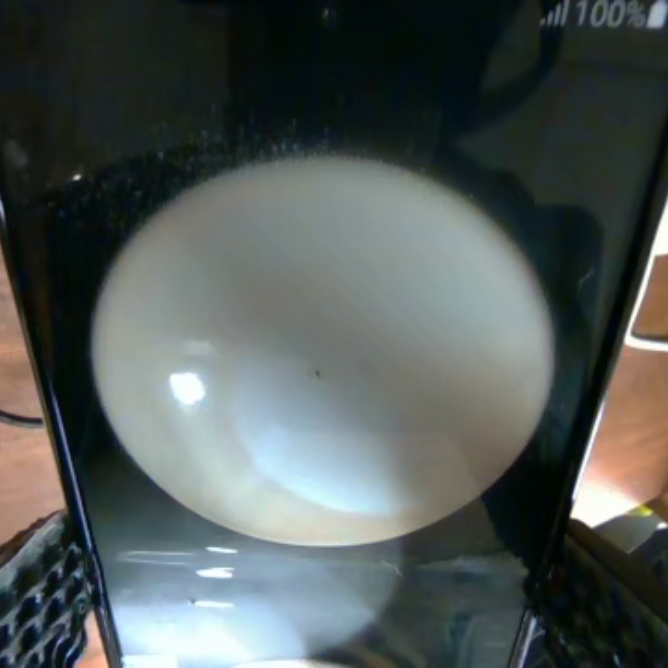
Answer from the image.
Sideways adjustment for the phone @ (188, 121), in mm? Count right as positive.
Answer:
-14
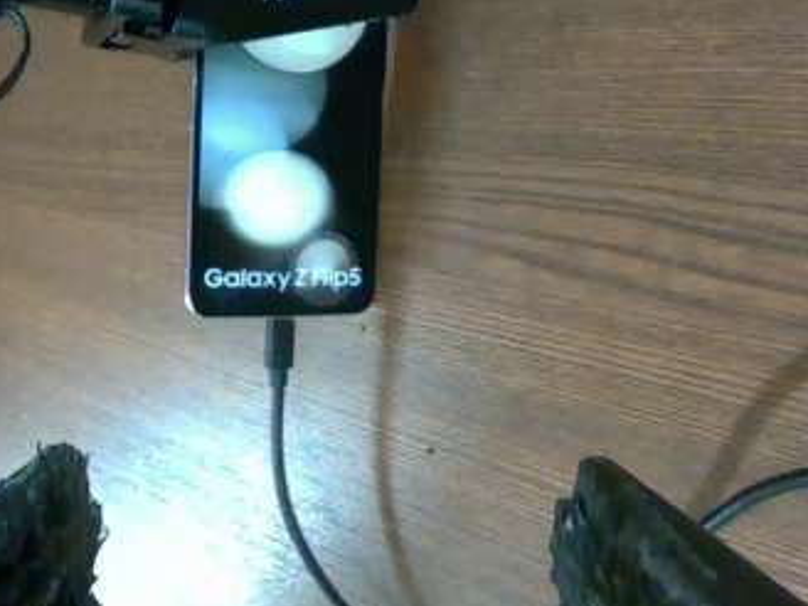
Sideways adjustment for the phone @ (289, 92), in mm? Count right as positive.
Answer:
-17
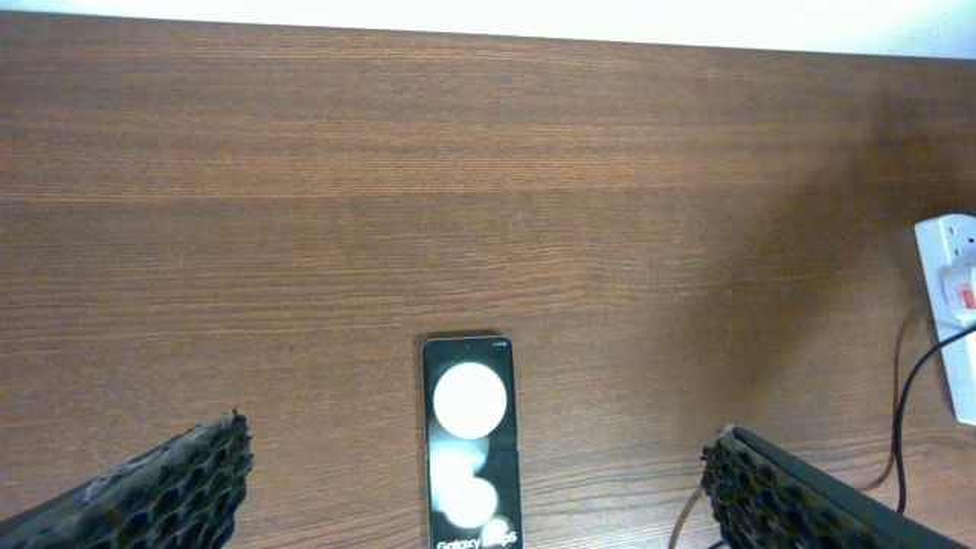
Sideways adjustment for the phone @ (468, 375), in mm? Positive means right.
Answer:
-15
